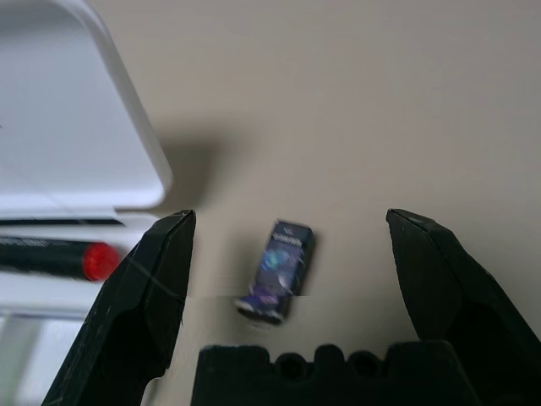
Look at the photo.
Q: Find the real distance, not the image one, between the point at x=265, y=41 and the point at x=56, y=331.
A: They're about 200 mm apart.
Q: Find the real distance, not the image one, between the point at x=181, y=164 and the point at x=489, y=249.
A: They're about 146 mm apart.
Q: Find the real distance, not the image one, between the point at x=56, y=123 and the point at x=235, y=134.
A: They're about 84 mm apart.
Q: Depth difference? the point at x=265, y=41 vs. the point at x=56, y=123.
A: It's 87 mm deeper.
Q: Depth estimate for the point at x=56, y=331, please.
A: 137 mm from the camera.
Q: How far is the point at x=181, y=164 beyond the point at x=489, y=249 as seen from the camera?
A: It's 53 mm farther away.
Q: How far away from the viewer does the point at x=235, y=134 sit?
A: Somewhere near 181 mm.
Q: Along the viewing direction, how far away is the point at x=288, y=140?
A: That's 171 mm.
